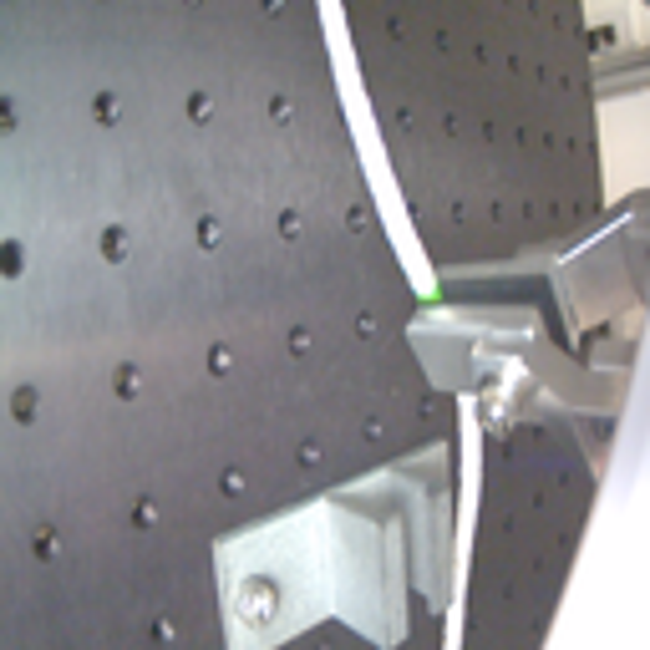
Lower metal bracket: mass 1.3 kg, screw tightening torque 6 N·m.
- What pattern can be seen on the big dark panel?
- Rows of round holes
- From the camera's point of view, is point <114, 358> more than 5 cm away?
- yes
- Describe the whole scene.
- A dark metal panel with a grid of holes fills most of the view, and a thin white cable runs down in front of it. Silver gripper-like metal parts at the right are at the cable, next to a small green spot. Below is a pale metal bracket with a screw in it, and a blurry white shape fills the lower right corner.
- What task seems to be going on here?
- Handling or routing a cable
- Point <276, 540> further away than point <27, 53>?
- yes
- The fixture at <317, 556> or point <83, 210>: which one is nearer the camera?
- point <83, 210>
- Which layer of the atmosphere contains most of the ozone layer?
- The stratosphere
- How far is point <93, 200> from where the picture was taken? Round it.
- 12 cm
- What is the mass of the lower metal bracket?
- The lower metal bracket has a mass of 1.3 kg.
